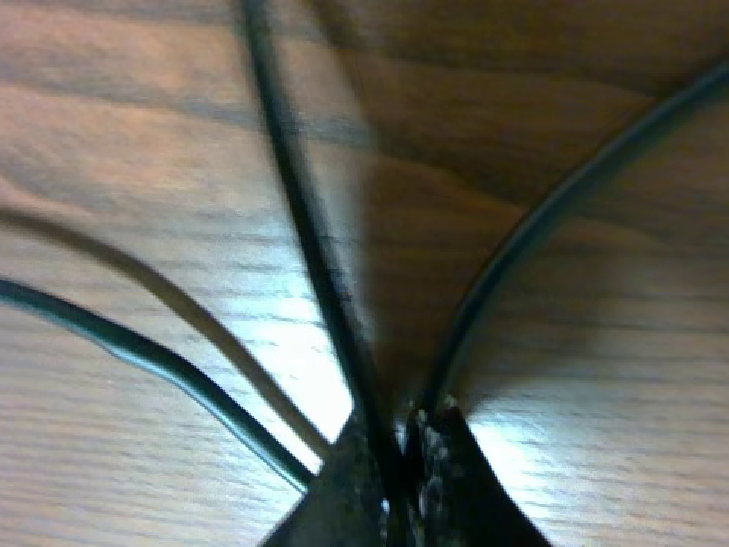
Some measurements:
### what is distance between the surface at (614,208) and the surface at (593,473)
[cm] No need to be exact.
Around 5 centimetres.

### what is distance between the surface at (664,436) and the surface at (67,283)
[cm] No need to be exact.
Around 12 centimetres.

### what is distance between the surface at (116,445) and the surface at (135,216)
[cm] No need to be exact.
Around 6 centimetres.

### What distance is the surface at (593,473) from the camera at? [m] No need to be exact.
Roughly 0.10 metres.

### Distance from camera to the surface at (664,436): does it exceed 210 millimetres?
no

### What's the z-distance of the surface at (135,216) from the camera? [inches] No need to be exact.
I'd say 4 inches.

